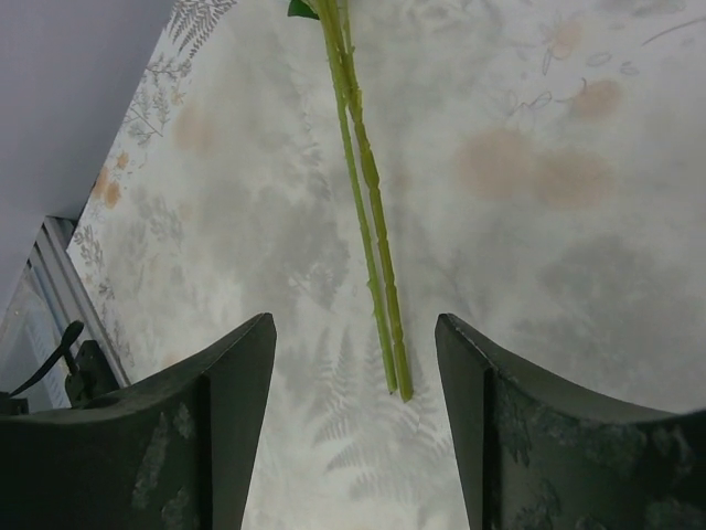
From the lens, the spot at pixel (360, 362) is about 262 mm away.
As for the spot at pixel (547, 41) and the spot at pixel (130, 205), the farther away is the spot at pixel (130, 205).
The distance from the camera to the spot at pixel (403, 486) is 239 mm.
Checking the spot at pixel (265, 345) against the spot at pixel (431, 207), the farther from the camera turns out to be the spot at pixel (431, 207).
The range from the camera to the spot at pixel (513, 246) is 216 mm.
